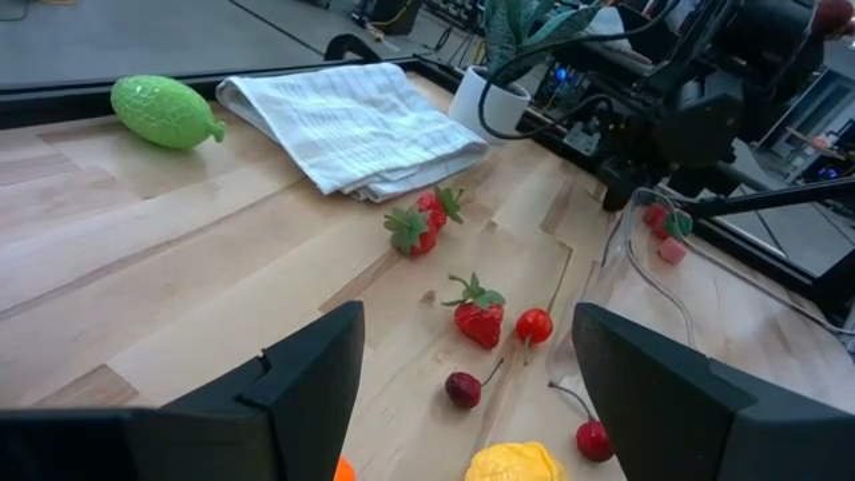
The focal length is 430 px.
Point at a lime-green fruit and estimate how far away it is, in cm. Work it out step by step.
Location: (162, 108)
Edge pixels: (153, 142), (181, 85)
Size in pixels = sqrt((181 - 153)^2 + (142 - 85)^2) = 64 px
Physical size: about 4.4 cm
Distance from the camera = focal length * physical size / size in pixels = 430 * 4.4 / 64 = 29.6 cm
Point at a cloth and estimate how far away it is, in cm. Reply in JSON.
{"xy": [372, 142], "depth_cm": 39.0}
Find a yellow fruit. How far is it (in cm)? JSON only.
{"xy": [512, 461], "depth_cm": 19.1}
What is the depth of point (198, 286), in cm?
21.9
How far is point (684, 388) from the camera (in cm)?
6.7
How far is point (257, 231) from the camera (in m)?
0.263
